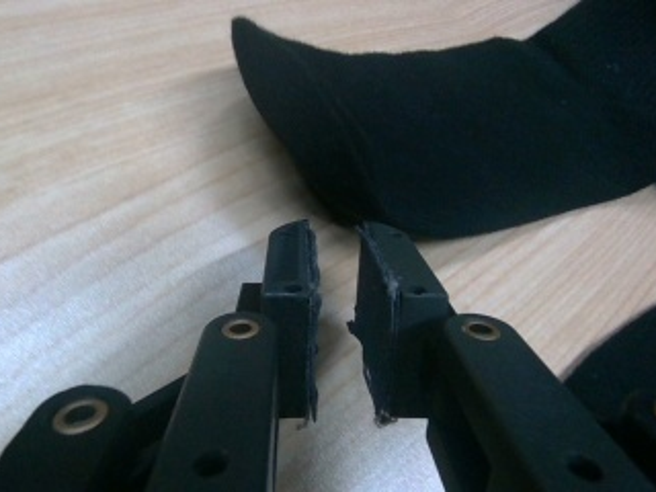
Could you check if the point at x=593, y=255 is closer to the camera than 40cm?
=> yes
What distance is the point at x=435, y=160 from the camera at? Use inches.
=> 5.6in
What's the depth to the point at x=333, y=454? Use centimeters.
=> 10.0cm
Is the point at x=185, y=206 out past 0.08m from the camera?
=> yes
